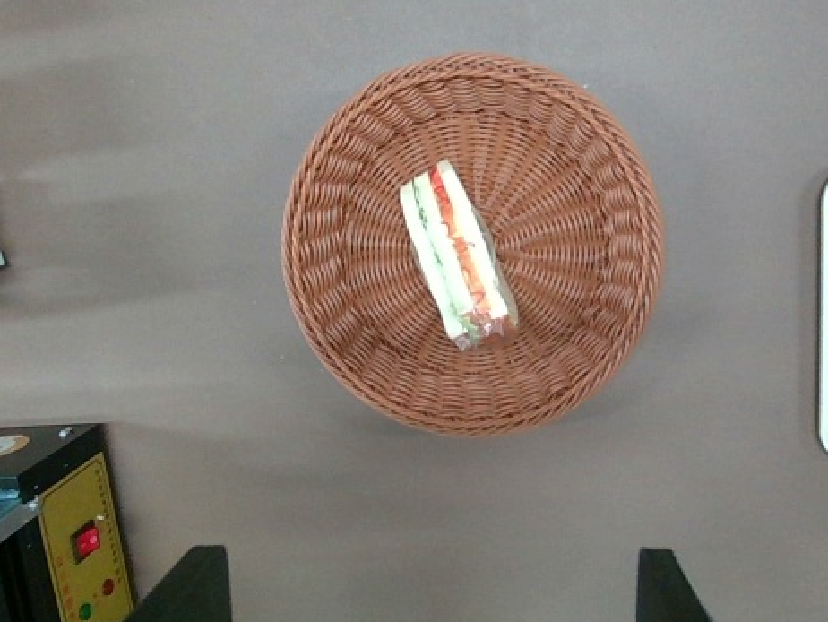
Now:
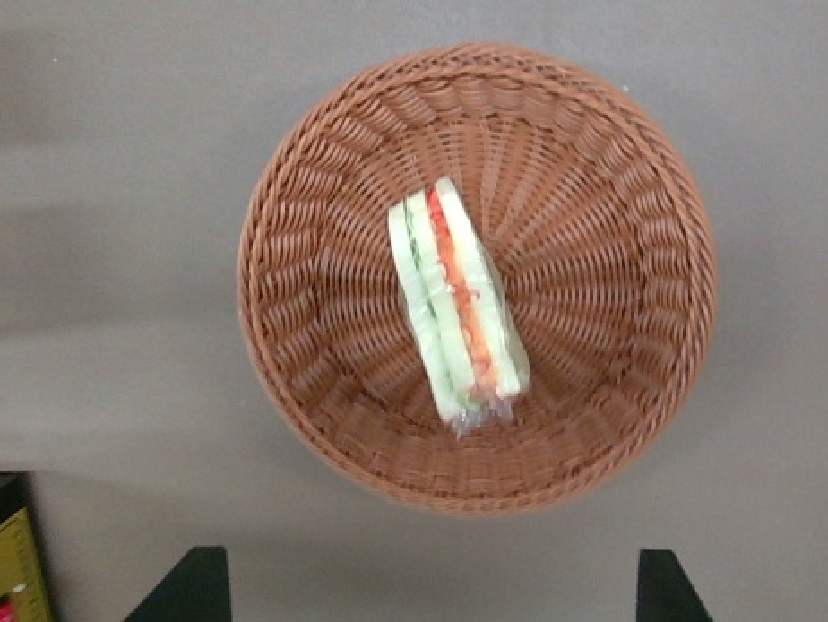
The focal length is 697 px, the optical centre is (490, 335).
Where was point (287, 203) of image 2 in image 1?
[320, 184]
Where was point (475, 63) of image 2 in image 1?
[465, 68]
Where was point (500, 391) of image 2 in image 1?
[493, 314]
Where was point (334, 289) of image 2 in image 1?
[357, 256]
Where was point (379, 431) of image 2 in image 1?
[397, 371]
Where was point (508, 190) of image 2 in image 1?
[494, 169]
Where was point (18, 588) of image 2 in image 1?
[100, 518]
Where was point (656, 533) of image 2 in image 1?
[631, 455]
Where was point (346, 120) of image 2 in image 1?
[366, 117]
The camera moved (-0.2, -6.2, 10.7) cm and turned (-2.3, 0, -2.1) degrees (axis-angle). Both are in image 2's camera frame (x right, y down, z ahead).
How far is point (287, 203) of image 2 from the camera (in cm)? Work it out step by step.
Same point in image 1: (320, 184)
Lens distortion: small
With the camera's turn undone = (320, 184) rotated by (2.3, 0, 2.1) degrees = (325, 148)
Disparity in y = 148 - 203 = -55 px
Pixels from centre = 148 - 335 = -187 px
Depth = (focal length * move down - pixels from centre * move ahead) / disparity = (697 * (-6.2) - (-187) * 10.7) / (-55) = (-4321.4 - (-2000.9)) / (-55) = -2320.5 / (-55) = 42.2 cm
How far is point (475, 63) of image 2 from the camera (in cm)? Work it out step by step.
Same point in image 1: (465, 68)
Lens distortion: small
With the camera's turn undone = (465, 68) rotated by (2.3, 0, 2.1) degrees = (475, 35)
Disparity in y = 35 - 63 = -28 px
Pixels from centre = 35 - 335 = -300 px
Depth = (focal length * move down - pixels from centre * move ahead) / disparity = (697 * (-6.2) - (-300) * 10.7) / (-28) = (-4321.4 - (-3210)) / (-28) = -1111.4 / (-28) = 39.7 cm
